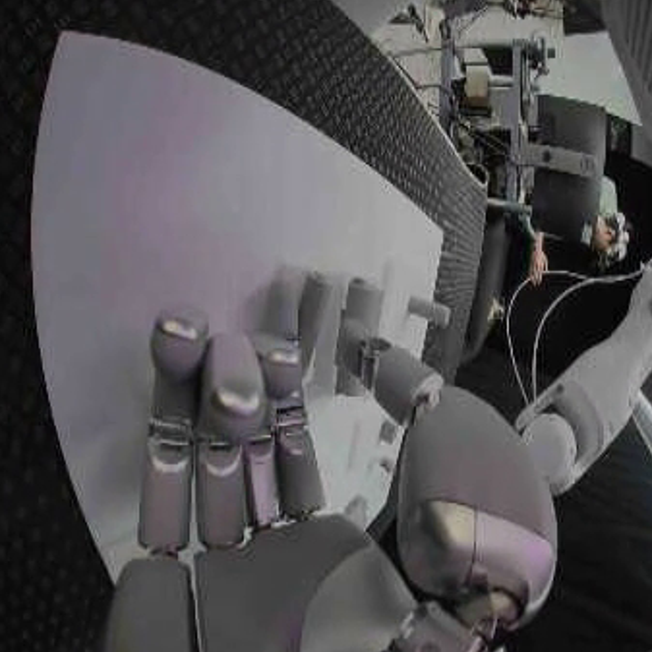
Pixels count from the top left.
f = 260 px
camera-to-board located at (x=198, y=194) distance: 10.2 centimetres
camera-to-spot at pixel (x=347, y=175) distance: 17.1 centimetres
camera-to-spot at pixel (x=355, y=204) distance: 18.2 centimetres
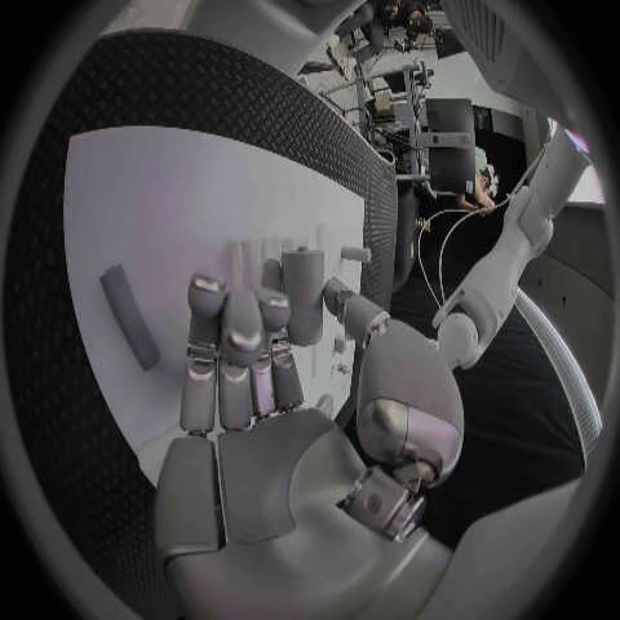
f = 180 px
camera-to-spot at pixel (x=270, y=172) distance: 14.1 centimetres
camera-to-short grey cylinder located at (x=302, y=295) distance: 13.6 centimetres
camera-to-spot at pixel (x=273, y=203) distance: 15.0 centimetres
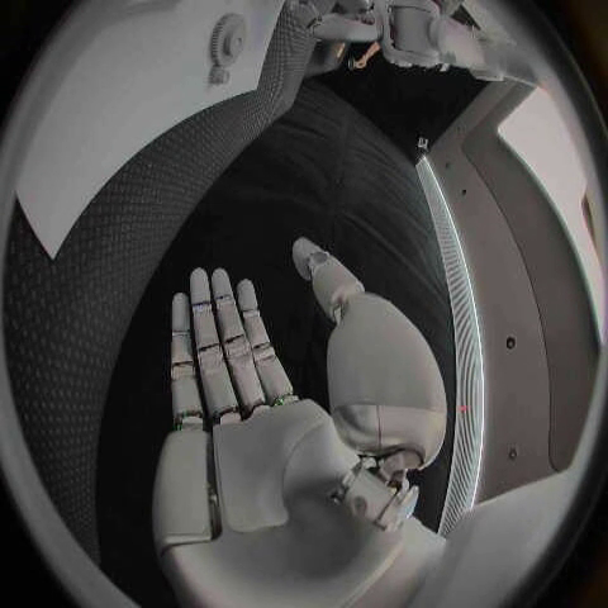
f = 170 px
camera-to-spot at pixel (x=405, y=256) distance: 110.7 centimetres
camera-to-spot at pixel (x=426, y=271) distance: 114.5 centimetres
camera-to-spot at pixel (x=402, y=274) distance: 103.9 centimetres
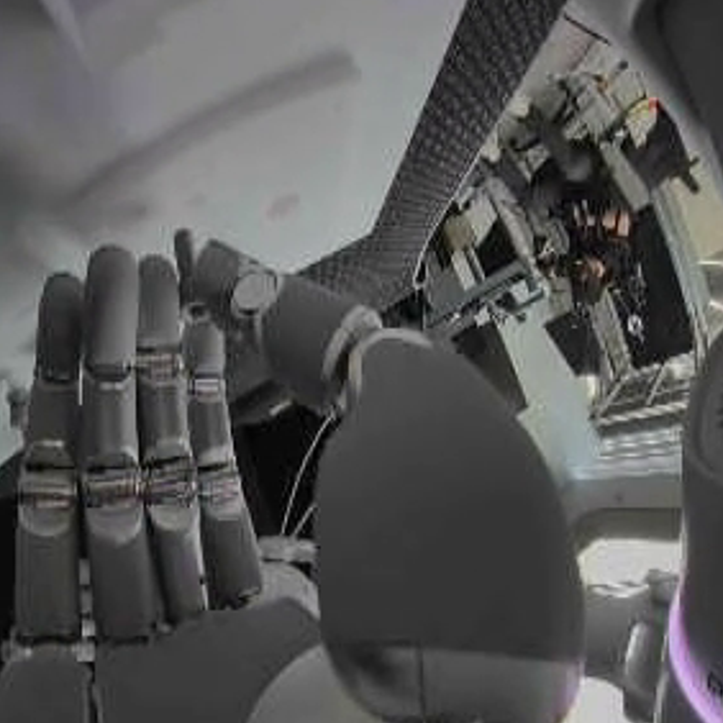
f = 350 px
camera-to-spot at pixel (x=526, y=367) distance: 305.8 centimetres
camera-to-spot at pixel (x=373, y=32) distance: 10.7 centimetres
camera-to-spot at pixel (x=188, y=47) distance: 7.1 centimetres
